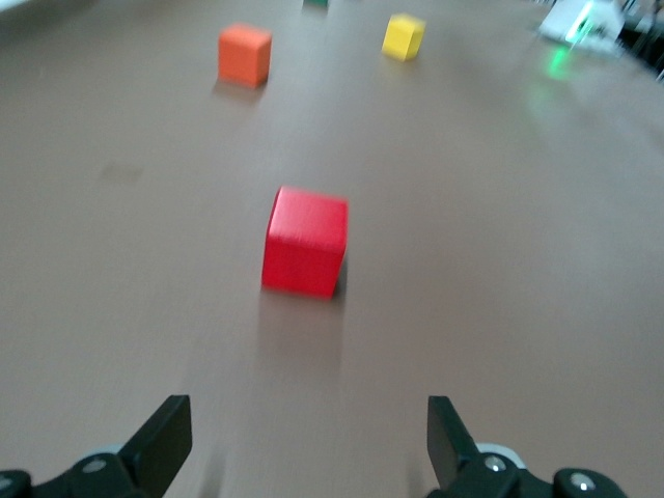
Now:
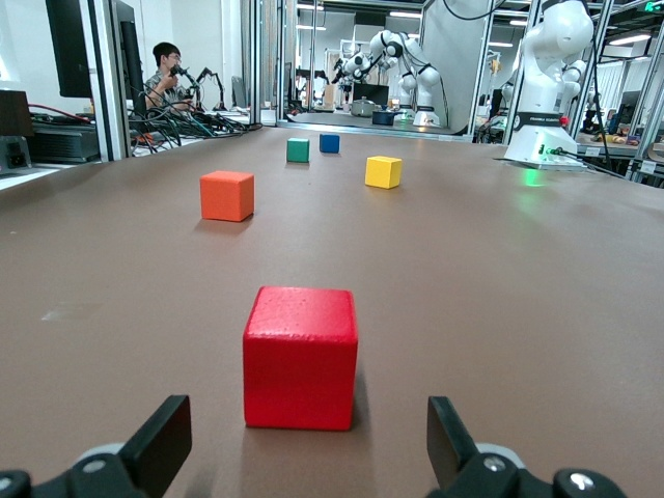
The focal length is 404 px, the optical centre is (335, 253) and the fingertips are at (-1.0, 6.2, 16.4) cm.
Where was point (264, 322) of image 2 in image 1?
[280, 224]
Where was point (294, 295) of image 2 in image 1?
[304, 200]
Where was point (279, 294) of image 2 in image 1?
[293, 198]
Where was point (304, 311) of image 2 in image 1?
[310, 218]
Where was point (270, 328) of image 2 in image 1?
[285, 231]
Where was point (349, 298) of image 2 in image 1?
[345, 208]
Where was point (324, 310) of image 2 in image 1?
[325, 219]
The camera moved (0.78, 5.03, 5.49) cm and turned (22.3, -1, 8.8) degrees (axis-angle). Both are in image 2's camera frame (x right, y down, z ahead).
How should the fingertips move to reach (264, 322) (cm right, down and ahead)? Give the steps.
In image 1: (280, 224)
Lens distortion: small
Without the rotation = (280, 224) rotated by (-22.3, 1, -8.8) degrees = (293, 394)
Parallax in y = 394 - 322 = 72 px
Pixels from centre = 394 - 253 = 141 px
Depth = (focal length * move down - pixels from centre * move ahead) / parallax = (404 * 5.03 - 141 * 5.49) / 72 = (2032.12 - 774.09) / 72 = 1258.03 / 72 = 17.5 cm
Right of the camera = (x - centre x) * depth / focal length = (264 - 335) * 17.5 / 404 = -3.1 cm
Down from the camera = (y - centre y) * depth / focal length = (322 - 253) * 17.5 / 404 = 3.0 cm
From the fingertips = (right, down, depth) - fingertips = (-3.1, 3.0, 17.5) - (-1.0, 6.2, 16.4) = (-2.1, -3.2, 1.1) cm
Between the fingers? no
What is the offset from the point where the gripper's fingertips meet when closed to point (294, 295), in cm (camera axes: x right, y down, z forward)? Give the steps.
In image 1: (304, 200)
Lens distortion: small
Without the rotation = (304, 200) rotated by (-22.3, 1, -8.8) degrees = (315, 364)
Parallax in y = 364 - 295 = 69 px
Pixels from centre = 364 - 253 = 111 px
Depth = (focal length * move down - pixels from centre * move ahead) / parallax = (404 * 5.03 - 111 * 5.49) / 69 = (2032.12 - 609.39) / 69 = 1422.73 / 69 = 20.6 cm
Right of the camera = (x - centre x) * depth / focal length = (294 - 335) * 20.6 / 404 = -2.1 cm
Down from the camera = (y - centre y) * depth / focal length = (295 - 253) * 20.6 / 404 = 2.1 cm
From the fingertips = (right, down, depth) - fingertips = (-2.1, 2.1, 20.6) - (-1.0, 6.2, 16.4) = (-1.1, -4.1, 4.2) cm
Between the fingers? no
